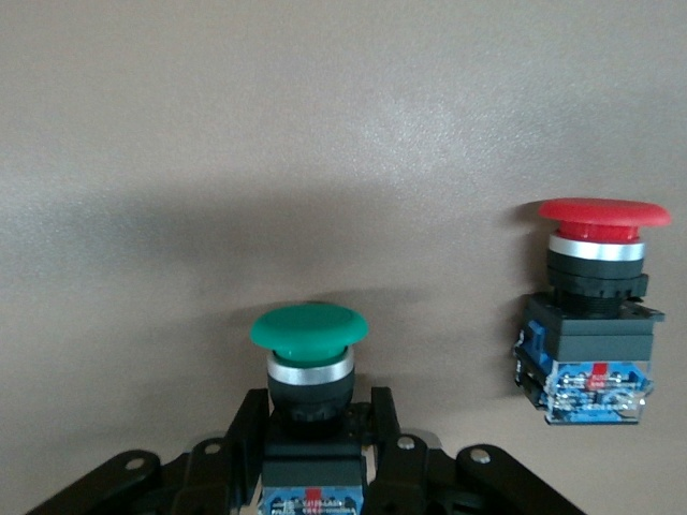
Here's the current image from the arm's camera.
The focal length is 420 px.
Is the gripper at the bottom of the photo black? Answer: Yes, the gripper is black.
What's the camera's distance to the green-capped button at pixel column 309, row 335 in centimetres? Answer: 12.8 cm
What's the distance between the green-capped button at pixel column 309, row 335 and the red-capped button at pixel column 594, row 311 in centimetres? Answer: 9.5 cm
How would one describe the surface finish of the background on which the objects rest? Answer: Plain with a slight sheen
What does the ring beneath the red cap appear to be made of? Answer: Silver-coloured metal
